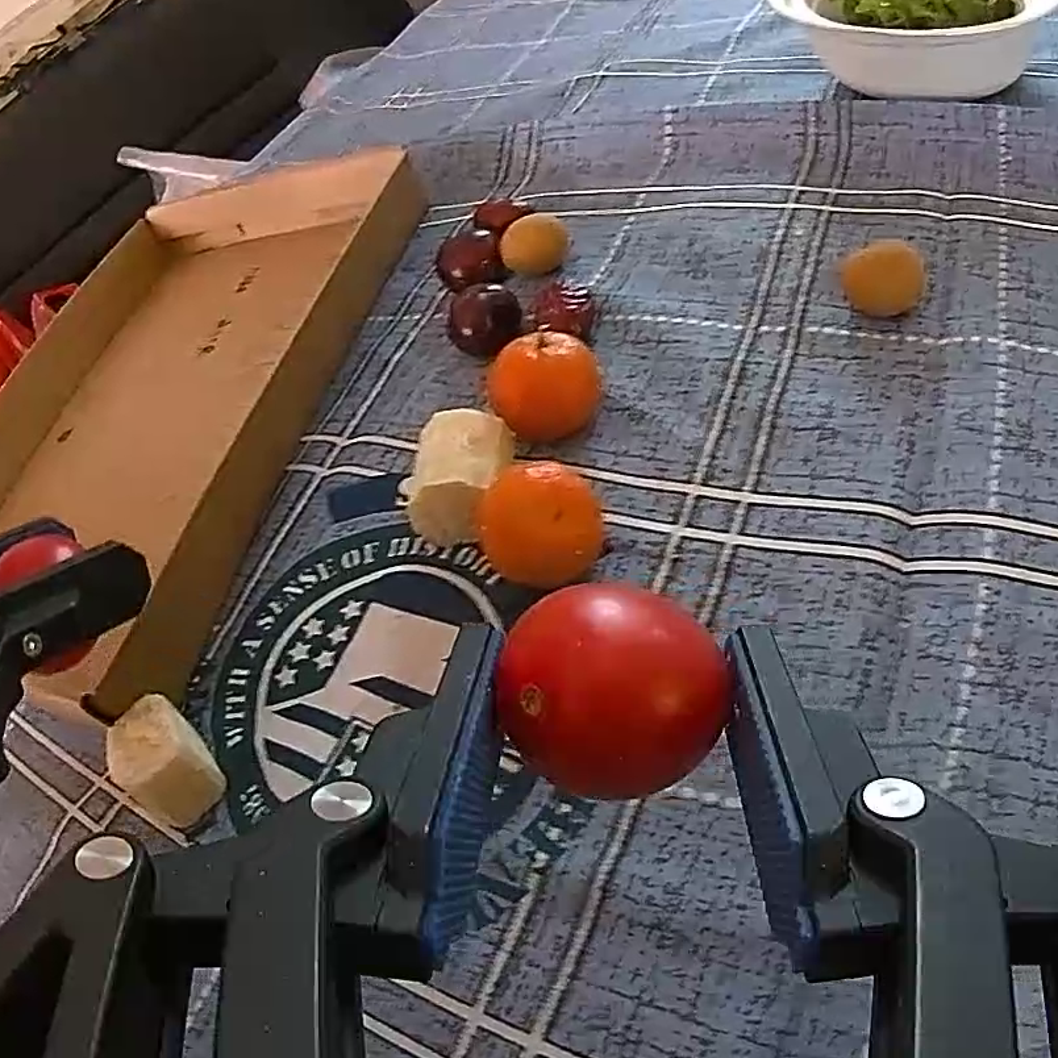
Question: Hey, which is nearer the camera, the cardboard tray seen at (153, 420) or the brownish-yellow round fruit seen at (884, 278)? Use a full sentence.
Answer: Measured from the camera, the closer of the cardboard tray seen at (153, 420) and the brownish-yellow round fruit seen at (884, 278) is the brownish-yellow round fruit.

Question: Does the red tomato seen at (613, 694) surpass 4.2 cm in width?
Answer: No

